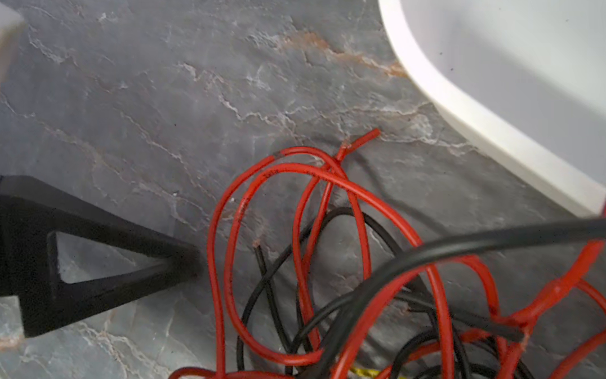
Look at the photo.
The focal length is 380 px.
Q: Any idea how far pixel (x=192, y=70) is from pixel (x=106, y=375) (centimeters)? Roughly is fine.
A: They're about 16 centimeters apart.
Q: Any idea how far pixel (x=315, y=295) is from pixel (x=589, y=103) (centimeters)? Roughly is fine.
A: They're about 13 centimeters apart.
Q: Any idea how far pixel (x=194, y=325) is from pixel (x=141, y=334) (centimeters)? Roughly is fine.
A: They're about 3 centimeters apart.
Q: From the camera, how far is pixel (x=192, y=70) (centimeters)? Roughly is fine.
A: Pixel (x=192, y=70) sits about 21 centimeters away.
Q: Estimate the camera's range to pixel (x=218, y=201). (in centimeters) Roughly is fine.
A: Approximately 19 centimeters.
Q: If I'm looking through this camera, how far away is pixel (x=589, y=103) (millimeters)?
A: The camera is 138 millimeters from pixel (x=589, y=103).
